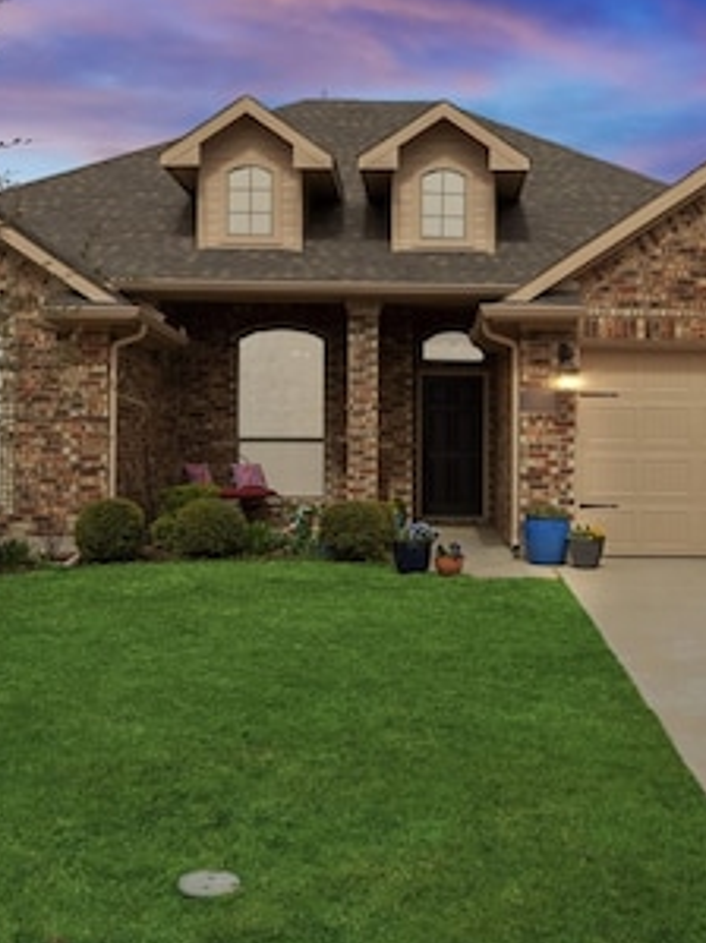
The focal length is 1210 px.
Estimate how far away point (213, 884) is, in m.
5.19
